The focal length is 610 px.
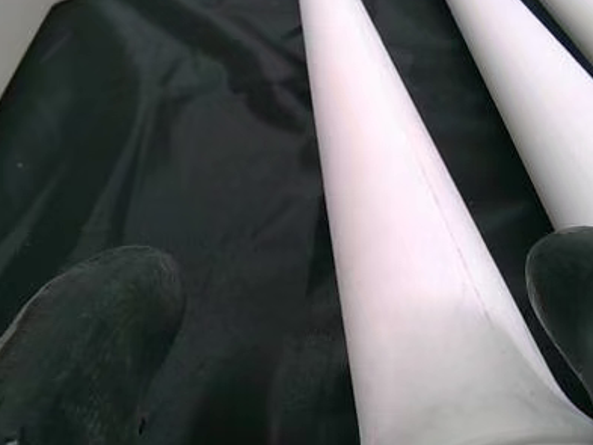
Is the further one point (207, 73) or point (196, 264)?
point (207, 73)

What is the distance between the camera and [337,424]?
5.84 inches

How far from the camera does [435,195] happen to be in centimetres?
16.2

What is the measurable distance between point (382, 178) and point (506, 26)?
0.410ft

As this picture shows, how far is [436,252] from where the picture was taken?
14.2cm

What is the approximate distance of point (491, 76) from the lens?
0.792ft

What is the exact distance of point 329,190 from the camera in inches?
7.07

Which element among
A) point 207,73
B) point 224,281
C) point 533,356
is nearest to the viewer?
point 533,356

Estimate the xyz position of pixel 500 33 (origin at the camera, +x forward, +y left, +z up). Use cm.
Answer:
(24.5, -8.4, 7.7)

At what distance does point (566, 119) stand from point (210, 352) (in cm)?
13.5

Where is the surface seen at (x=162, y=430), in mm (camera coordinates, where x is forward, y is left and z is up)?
(147, 32, -49)

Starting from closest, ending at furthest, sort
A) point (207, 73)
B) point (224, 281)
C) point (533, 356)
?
point (533, 356), point (224, 281), point (207, 73)

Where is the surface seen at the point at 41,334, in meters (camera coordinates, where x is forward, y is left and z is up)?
(0.068, 0.028, -0.012)

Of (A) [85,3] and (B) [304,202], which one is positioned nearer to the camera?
(B) [304,202]

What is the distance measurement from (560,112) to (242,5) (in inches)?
7.95

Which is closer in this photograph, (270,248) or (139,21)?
(270,248)

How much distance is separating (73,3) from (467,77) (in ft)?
0.745

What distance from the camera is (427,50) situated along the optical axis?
11.89 inches

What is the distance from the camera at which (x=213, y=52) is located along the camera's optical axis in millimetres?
297

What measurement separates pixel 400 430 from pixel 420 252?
0.154ft

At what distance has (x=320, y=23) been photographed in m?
0.249

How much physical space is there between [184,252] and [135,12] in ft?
0.652

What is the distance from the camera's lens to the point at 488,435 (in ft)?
0.316
